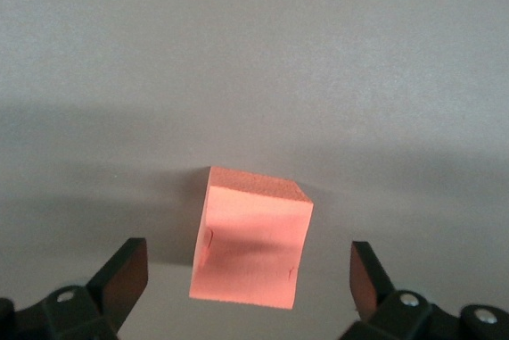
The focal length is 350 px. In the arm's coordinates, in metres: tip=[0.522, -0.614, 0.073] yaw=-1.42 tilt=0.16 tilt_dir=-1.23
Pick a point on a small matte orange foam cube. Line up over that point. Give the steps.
Small matte orange foam cube: pixel (255, 219)
Where the gripper would land: (246, 245)
Gap right in the picture ≈ 0.005 m
Gap up in the picture ≈ 0.013 m
Picture right, in the arm's axes = (cos(yaw), sin(yaw)) = (cos(-1.42), sin(-1.42)) = (0.150, -0.989)
Picture up, in the arm's axes = (-sin(yaw), cos(yaw)) = (0.989, 0.150)
Move = gap right × picture right + gap up × picture up = 0.005 × (0.150, -0.989) + 0.013 × (0.989, 0.150) = (0.014, -0.003) m
Target = tip + move = (0.522, -0.614) + (0.014, -0.003) = (0.536, -0.617) m
Distance to move = √(0.014² + (-0.003)²) = 0.014 m
Already lined up (within 0.02 m)? 0.014 < 0.02, so yes
